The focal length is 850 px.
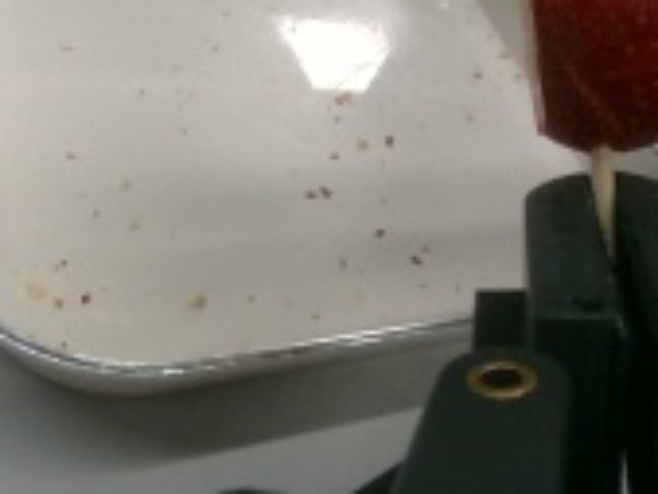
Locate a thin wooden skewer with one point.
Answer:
[597, 184]

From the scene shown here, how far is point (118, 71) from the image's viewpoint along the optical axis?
0.184 meters

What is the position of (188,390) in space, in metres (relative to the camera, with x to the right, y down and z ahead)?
(-0.021, 0.023, 0.146)

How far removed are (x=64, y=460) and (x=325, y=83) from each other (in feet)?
0.335

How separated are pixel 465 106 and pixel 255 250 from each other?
0.076m

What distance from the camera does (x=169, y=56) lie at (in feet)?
0.628

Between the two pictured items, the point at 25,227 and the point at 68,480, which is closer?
the point at 68,480

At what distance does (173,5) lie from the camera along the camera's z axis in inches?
7.97

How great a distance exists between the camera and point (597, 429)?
2.91 inches

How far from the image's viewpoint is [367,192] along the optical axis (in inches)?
7.16

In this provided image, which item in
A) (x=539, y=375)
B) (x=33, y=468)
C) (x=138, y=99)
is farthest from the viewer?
(x=138, y=99)

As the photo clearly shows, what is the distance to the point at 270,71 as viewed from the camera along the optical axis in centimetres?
19.8

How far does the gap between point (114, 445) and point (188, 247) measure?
0.038 metres

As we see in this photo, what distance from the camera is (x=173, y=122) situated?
7.04 inches

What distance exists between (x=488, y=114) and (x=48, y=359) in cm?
12.7

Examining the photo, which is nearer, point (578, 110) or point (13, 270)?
point (578, 110)

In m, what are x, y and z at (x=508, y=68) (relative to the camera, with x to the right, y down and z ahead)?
(0.050, -0.050, 0.229)

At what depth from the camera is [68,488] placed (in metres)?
0.132
